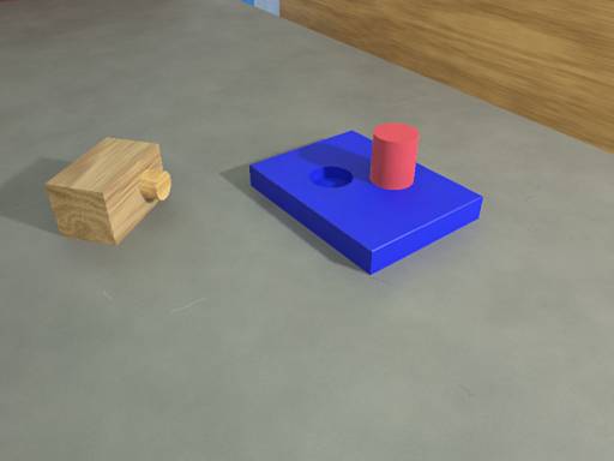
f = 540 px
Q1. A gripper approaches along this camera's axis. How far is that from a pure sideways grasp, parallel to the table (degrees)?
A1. 35°

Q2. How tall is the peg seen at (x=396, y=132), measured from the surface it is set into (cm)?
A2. 3.1 centimetres

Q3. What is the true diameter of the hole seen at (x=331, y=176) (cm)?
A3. 2.7 centimetres

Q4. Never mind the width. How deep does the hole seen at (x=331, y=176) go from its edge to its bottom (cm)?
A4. 0.8 centimetres

